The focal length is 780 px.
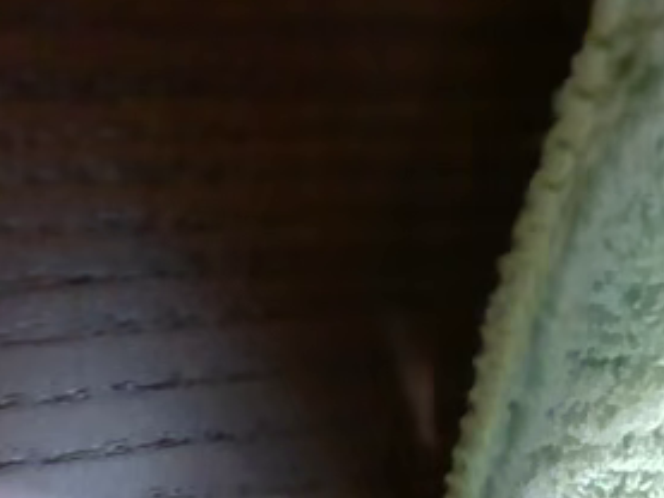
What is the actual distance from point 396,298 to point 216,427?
0.058ft

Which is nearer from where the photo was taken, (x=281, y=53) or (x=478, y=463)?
(x=281, y=53)

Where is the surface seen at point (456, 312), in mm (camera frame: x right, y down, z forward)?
(10, 5, 60)

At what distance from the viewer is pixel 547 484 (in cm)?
7.8

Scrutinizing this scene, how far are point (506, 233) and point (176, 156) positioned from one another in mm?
24

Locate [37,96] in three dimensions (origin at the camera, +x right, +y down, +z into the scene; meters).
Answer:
(-0.015, -0.008, 0.044)

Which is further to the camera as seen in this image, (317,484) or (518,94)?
(317,484)

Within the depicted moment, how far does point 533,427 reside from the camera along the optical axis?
71mm

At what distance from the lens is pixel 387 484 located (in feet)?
0.237

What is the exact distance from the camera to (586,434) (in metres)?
0.075

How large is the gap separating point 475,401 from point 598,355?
1.2 cm

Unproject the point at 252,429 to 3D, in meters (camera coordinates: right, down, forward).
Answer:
(-0.006, 0.014, 0.062)

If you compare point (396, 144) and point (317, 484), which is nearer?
point (396, 144)

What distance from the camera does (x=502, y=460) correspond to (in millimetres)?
72

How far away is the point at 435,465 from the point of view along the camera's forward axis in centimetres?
7.2

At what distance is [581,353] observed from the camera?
0.067m

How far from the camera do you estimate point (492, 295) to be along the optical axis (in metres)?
0.060

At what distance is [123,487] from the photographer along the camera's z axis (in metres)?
0.065

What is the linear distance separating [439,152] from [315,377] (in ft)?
0.068
